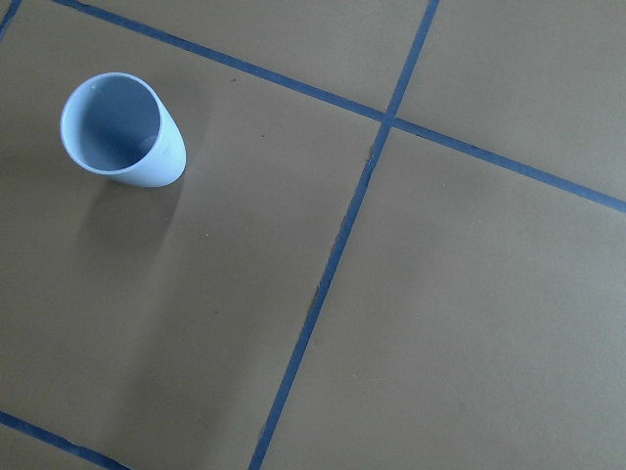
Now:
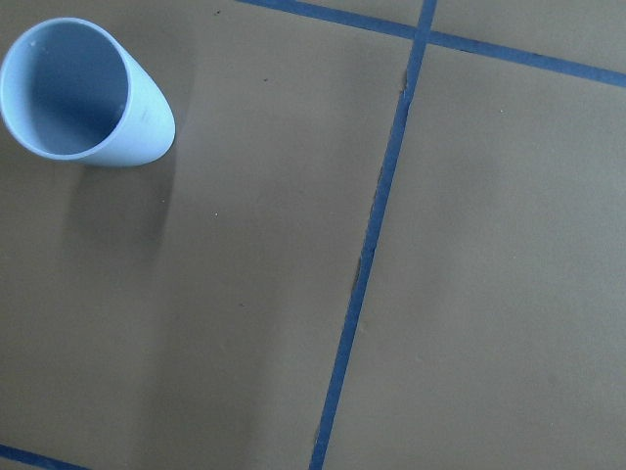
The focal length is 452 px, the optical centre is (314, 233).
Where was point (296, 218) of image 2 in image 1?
[271, 247]
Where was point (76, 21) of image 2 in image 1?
[129, 76]
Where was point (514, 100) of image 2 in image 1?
[453, 178]
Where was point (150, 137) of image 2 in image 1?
[166, 167]
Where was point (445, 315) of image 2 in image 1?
[381, 342]
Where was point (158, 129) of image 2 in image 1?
[173, 162]
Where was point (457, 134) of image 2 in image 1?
[406, 198]
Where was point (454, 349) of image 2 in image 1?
[385, 371]
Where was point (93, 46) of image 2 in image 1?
[137, 95]
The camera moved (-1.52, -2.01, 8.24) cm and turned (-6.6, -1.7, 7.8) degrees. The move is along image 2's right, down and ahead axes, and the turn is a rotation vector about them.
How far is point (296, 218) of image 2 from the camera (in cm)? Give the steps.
Match in image 1: (271, 247)
Lens distortion: small
Without the rotation = (271, 247) rotated by (6.6, 1.7, -7.8) degrees = (283, 200)
Shift in y = 200 - 218 = -18 px
Pixels from centre = 200 - 233 = -33 px
Depth = (focal length * move down - pixels from centre * move ahead) / shift = (452 * (-2.01) - (-33) * 8.24) / (-18) = (-908.52 - (-271.92)) / (-18) = -636.6 / (-18) = 35.4 cm
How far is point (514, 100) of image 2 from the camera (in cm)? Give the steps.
Match in image 1: (453, 178)
Lens distortion: small
Without the rotation = (453, 178) rotated by (6.6, 1.7, -7.8) degrees = (459, 103)
Shift in x = 459 - 514 = -55 px
Pixels from centre = 459 - 314 = 145 px
Depth = (focal length * move right - pixels from centre * move ahead) / shift = (452 * (-1.52) - 145 * 8.24) / (-55) = (-687.04 - 1194.8) / (-55) = -1881.84 / (-55) = 34.2 cm
